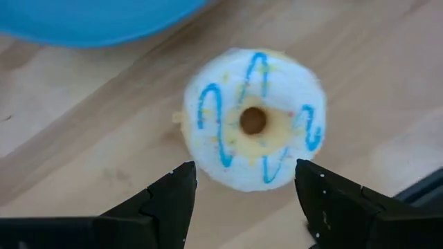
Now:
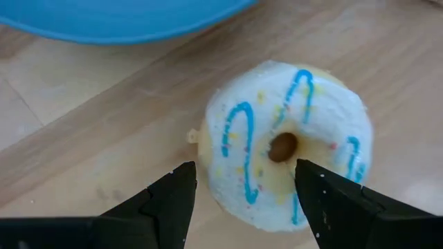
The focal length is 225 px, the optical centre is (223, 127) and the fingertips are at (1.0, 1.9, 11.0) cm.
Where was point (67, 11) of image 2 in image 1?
[65, 23]
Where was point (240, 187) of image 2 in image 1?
[216, 154]
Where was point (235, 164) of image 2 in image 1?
[209, 134]
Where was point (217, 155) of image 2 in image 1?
[194, 128]
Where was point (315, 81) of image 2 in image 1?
[269, 60]
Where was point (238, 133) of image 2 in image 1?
[209, 108]
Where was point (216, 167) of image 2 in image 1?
[194, 138]
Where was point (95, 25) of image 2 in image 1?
[88, 32]
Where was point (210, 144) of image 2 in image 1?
[189, 120]
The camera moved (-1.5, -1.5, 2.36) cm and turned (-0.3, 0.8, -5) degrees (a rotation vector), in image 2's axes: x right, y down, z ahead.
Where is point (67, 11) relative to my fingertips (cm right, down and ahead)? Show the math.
Same point in image 1: (65, 23)
Lens distortion: small
Corrected for the turn = (65, 23) rotated by (0.3, -0.8, 5) degrees = (70, 7)
Parallax in y = 7 - 11 = -4 px, too small to triangulate
Depth ≈ 10.0 cm
Right of the camera = (x - centre x) · depth / focal length = (67 - 223) · 10.0 / 225 = -6.9 cm
Down from the camera = (y - centre y) · depth / focal length = (11 - 127) · 10.0 / 225 = -5.2 cm
From the fingertips = (right, down, depth) - fingertips = (-6.9, -5.2, 10.0) - (1.0, 1.9, 11.0) = (-7.9, -7.1, -1.0) cm
Would the fingertips close on that exact spot? no
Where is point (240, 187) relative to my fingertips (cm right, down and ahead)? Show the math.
Same point in image 1: (216, 154)
Lens distortion: small
Corrected for the turn = (216, 154) rotated by (0.3, -0.8, 5) degrees = (211, 152)
Parallax in y = 152 - 187 = -35 px
Pixels from centre = 152 - 127 = 25 px
Depth = (focal length · move down - pixels from centre · move ahead) / parallax = (225 · (-1.5) - 25 · 2.36) / (-35) = (-337.5 - 59) / (-35) = -396.5 / (-35) = 11.3 cm
Right of the camera = (x - centre x) · depth / focal length = (240 - 223) · 11.3 / 225 = 0.9 cm
Down from the camera = (y - centre y) · depth / focal length = (187 - 127) · 11.3 / 225 = 3.0 cm
From the fingertips = (right, down, depth) - fingertips = (0.9, 3.0, 11.3) - (1.0, 1.9, 11.0) = (-0.1, 1.1, 0.3) cm
Would the fingertips close on that exact spot? maybe
